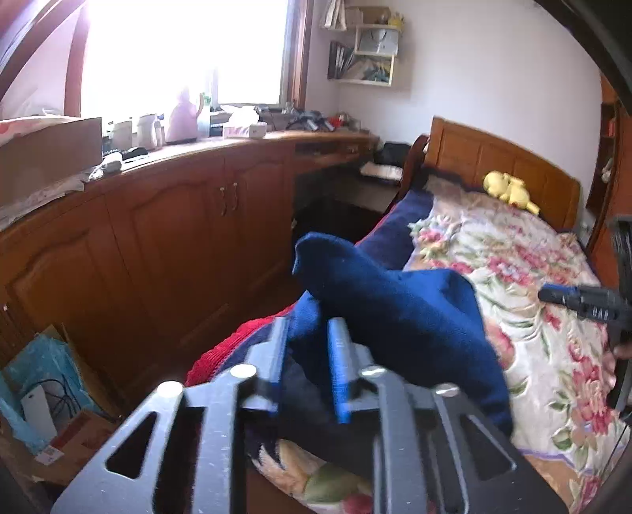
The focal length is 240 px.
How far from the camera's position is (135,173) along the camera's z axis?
0.405 metres

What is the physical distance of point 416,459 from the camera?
0.040m

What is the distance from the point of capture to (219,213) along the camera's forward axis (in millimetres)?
703

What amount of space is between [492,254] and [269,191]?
2.804 feet

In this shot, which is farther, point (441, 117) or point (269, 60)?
point (441, 117)

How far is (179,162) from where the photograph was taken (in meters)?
0.501

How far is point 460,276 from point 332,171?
1257mm

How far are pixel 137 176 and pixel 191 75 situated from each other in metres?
0.848

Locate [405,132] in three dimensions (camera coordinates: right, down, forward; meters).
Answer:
(0.755, -1.049, 1.605)

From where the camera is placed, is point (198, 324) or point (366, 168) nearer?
point (198, 324)

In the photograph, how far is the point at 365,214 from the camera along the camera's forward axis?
47.26 inches

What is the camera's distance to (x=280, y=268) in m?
1.138

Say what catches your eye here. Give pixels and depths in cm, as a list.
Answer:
- yellow plush toy [510,190]: 116.1 cm
- wooden cabinet run [166,237]: 56.4 cm
- headboard [502,166]: 125.6 cm

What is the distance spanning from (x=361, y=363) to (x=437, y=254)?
661mm

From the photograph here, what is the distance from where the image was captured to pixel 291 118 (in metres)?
1.199

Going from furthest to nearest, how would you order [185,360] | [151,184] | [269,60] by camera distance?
[269,60], [185,360], [151,184]

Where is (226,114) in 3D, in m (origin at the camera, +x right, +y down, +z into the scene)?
(-0.370, -0.678, 0.891)

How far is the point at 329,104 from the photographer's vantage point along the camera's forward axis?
63.97 inches
